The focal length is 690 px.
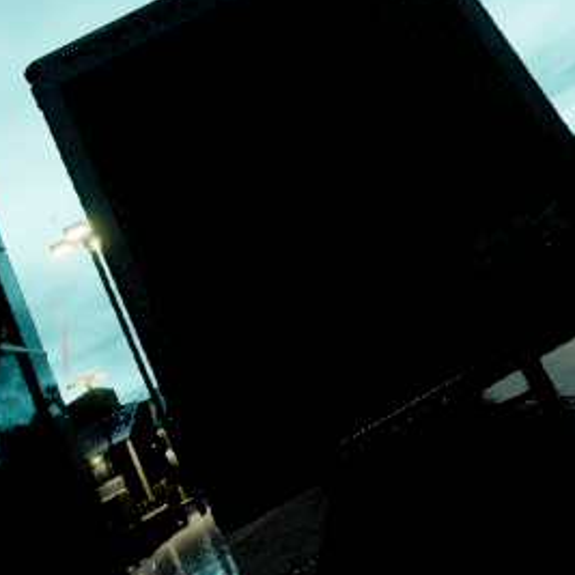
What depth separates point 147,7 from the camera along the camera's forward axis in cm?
404

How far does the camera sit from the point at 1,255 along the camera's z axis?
15.7 meters

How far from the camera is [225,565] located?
10.3m

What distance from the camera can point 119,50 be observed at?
4008 mm

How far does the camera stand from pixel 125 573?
14874mm

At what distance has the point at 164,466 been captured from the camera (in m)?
56.5

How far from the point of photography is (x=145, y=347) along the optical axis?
12.6 ft

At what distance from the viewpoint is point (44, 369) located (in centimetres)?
1529

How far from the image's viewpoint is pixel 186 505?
4251cm
